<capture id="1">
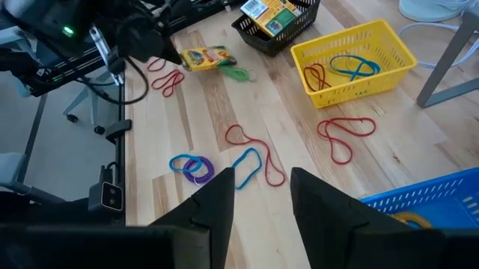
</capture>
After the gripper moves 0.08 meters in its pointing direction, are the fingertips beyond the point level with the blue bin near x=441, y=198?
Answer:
no
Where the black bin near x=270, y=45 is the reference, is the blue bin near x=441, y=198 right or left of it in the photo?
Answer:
right
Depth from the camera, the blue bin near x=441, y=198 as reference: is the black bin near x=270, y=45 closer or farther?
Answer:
farther
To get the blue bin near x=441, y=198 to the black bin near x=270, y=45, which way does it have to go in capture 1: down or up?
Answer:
up
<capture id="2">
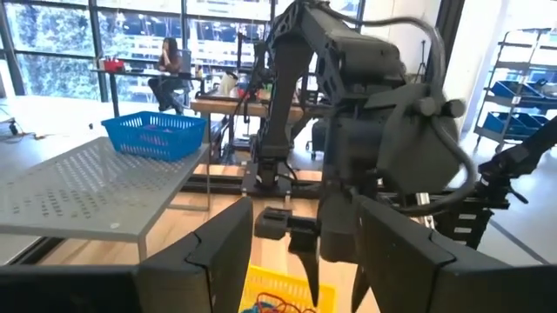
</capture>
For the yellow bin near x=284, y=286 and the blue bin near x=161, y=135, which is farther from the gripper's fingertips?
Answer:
the blue bin
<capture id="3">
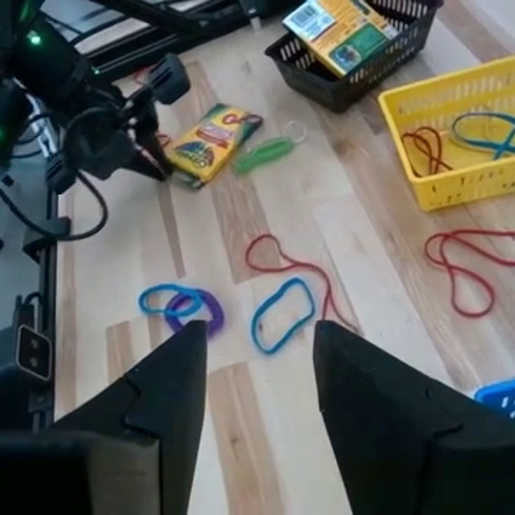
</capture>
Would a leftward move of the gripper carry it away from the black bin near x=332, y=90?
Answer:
yes
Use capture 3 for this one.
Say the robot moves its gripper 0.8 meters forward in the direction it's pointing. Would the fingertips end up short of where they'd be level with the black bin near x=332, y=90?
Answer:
no
